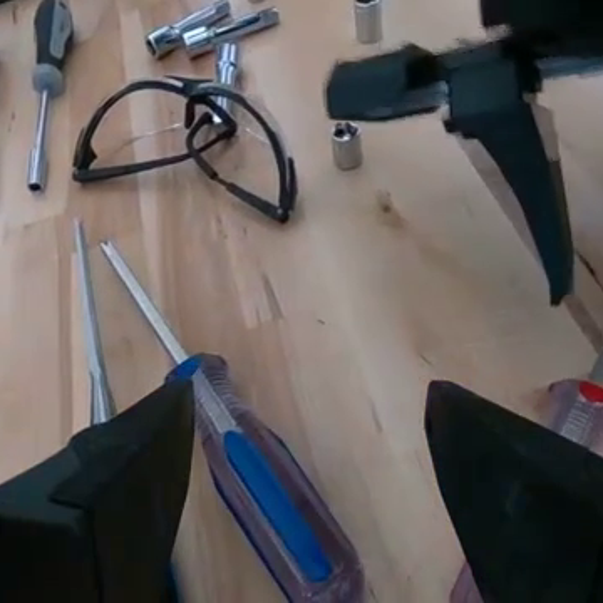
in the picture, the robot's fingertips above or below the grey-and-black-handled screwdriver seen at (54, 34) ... below
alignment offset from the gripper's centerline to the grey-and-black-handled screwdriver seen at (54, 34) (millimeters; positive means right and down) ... [-166, -104]
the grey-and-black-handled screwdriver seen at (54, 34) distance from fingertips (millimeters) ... 404
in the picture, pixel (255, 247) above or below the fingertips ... above
